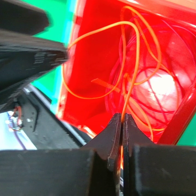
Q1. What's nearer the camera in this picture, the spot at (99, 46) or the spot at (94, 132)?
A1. The spot at (99, 46) sits closer.

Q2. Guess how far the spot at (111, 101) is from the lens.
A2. It's 24.0 cm away.

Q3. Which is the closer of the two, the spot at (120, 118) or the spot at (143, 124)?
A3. I'd say the spot at (120, 118).

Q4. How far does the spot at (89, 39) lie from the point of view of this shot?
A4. That's 16.3 cm.

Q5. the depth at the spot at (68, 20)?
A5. 15.6 cm.

